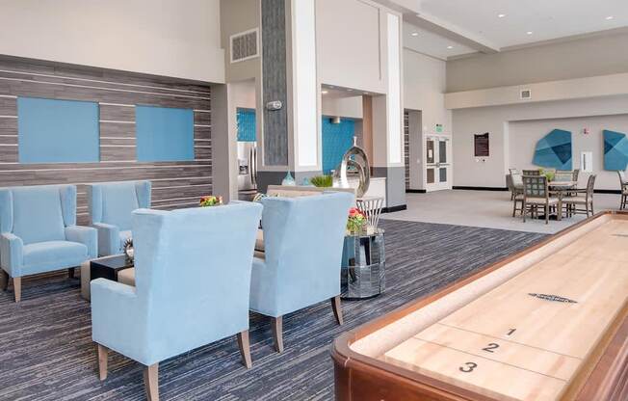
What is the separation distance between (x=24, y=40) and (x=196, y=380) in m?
6.52

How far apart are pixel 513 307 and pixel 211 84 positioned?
31.1ft

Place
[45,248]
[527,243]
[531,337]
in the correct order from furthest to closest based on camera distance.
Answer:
[527,243] > [45,248] > [531,337]

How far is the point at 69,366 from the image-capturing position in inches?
124

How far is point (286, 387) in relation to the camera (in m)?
2.82

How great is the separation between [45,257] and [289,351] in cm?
299

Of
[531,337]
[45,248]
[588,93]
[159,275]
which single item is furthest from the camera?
[588,93]

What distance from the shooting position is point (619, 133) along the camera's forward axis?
15258mm

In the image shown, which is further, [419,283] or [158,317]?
[419,283]

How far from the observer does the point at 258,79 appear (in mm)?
9461

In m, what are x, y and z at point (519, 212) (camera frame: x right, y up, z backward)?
(4.50, -0.26, -10.77)

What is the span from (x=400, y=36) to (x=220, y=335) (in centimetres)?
1010

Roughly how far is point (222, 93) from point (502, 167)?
11312mm

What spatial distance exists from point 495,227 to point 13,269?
7.24m

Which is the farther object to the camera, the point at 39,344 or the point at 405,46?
the point at 405,46

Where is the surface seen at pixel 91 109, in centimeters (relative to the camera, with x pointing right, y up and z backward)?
(-377, 154, -836)

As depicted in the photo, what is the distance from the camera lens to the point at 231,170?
10070mm

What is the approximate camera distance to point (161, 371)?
3.09 m

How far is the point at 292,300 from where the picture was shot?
11.2 feet

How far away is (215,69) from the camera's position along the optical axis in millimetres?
9859

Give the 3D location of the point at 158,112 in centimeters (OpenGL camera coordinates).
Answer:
(-295, 167, -934)

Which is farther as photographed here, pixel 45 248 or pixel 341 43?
pixel 341 43

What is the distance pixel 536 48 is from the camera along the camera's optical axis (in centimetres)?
1612
